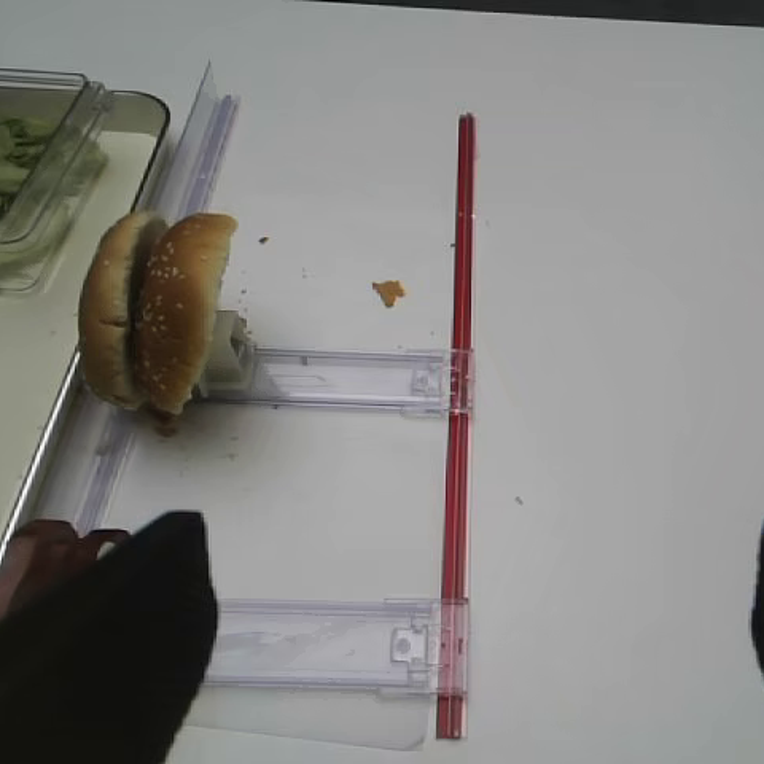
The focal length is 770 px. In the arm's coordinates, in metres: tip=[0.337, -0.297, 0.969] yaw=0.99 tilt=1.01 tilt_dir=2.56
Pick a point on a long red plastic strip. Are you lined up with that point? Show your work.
Long red plastic strip: pixel (460, 414)
Going straight down, the gripper lands: below the image
Gap right in the image ≈ -0.008 m
Gap up in the image ≈ 0.169 m
Image right, in the arm's axes = (cos(yaw), sin(yaw)) = (cos(0.99), sin(0.99)) = (0.549, 0.836)
Image up, in the arm's axes = (-sin(yaw), cos(yaw)) = (-0.836, 0.549)
Move = gap right × image right + gap up × image up = -0.008 × (0.549, 0.836) + 0.169 × (-0.836, 0.549) = (-0.146, 0.086) m
Goal = tip + move = (0.337, -0.297) + (-0.146, 0.086) = (0.191, -0.211) m
Length of the move = √((-0.146)² + 0.086²) = 0.169 m
Lined up (within 0.02 m)? 0.169 ≥ 0.02, so no
